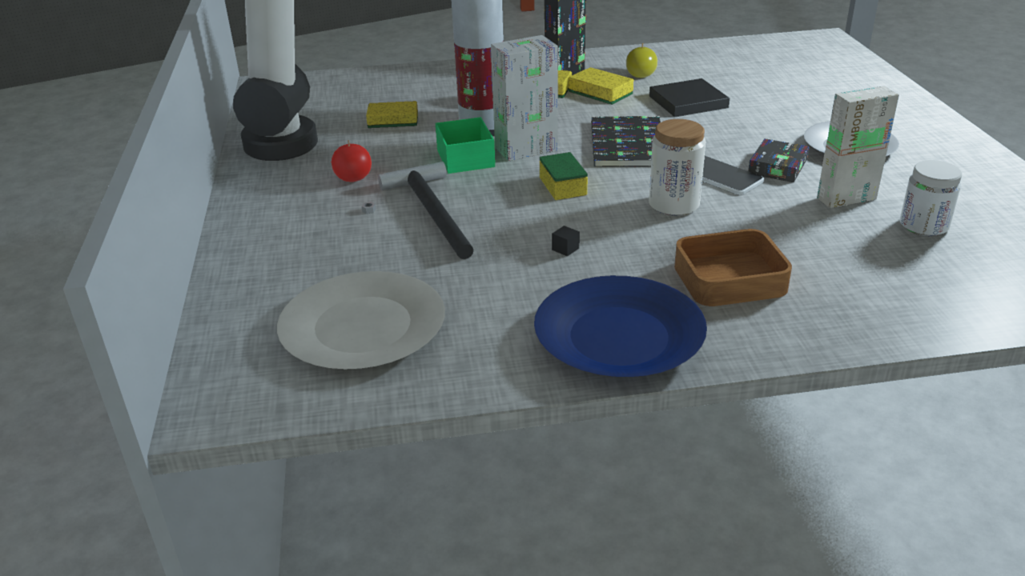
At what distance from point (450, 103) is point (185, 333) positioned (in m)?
0.800

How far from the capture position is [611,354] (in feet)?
3.750

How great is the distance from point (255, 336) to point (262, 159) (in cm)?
52.5

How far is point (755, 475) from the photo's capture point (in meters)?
1.967

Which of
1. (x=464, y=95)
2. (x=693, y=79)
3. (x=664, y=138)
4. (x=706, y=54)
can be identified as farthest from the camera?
(x=706, y=54)

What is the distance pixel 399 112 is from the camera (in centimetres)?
172.4

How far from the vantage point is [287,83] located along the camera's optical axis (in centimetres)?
158.8

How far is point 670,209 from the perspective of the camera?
1.418 m

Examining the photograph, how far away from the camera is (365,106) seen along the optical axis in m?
1.817

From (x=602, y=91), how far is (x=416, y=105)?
359 millimetres

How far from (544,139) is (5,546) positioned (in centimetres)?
134.7

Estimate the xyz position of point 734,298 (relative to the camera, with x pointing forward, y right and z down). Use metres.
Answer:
(1.226, 0.293, 0.013)

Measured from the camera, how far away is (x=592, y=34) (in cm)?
431.8

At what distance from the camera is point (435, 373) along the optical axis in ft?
3.700

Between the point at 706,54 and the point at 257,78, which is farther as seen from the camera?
the point at 706,54

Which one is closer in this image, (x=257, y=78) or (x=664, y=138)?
(x=664, y=138)

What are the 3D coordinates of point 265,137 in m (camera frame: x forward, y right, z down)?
(1.628, -0.433, -0.264)
